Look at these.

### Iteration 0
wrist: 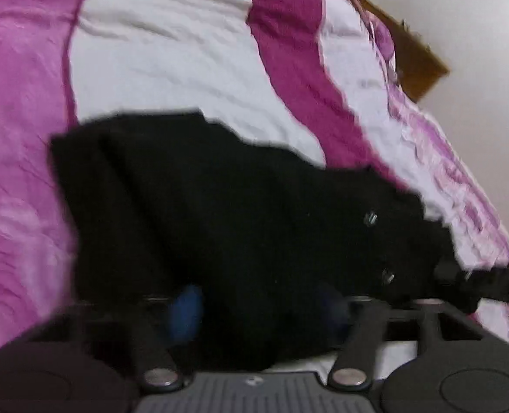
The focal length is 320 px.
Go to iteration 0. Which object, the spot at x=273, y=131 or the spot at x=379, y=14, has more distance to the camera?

the spot at x=379, y=14

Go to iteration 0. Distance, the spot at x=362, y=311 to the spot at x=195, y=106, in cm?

28.0 cm


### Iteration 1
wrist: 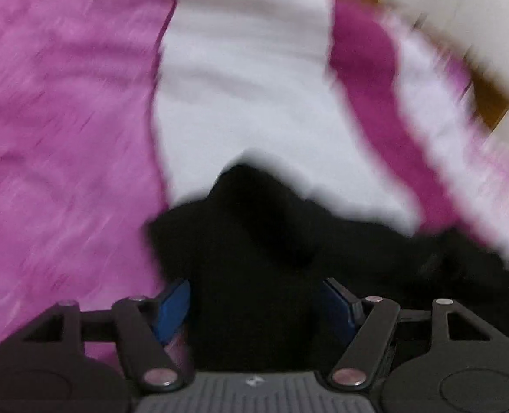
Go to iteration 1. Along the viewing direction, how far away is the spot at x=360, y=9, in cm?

58.3 cm


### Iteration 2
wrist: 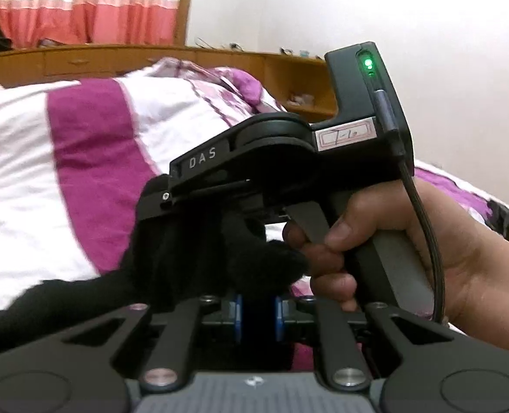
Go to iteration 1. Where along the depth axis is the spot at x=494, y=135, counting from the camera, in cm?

187.0 cm

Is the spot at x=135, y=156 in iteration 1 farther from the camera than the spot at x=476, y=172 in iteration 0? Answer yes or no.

no


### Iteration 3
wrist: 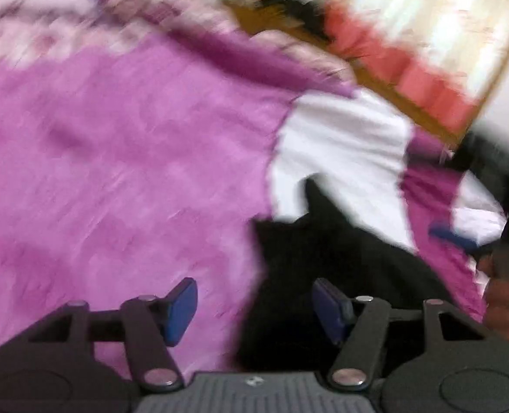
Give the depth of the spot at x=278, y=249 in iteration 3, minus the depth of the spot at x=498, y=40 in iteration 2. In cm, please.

-85.8 cm

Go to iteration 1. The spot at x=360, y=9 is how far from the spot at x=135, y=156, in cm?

60.7 cm

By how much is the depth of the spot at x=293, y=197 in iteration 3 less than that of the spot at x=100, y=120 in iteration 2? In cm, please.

14.7 cm

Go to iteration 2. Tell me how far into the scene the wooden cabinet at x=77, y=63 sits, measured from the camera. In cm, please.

186.7 cm

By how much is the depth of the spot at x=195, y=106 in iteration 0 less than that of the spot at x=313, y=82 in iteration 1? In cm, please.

17.9 cm

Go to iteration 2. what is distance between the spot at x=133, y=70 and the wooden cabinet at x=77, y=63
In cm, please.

43.6 cm

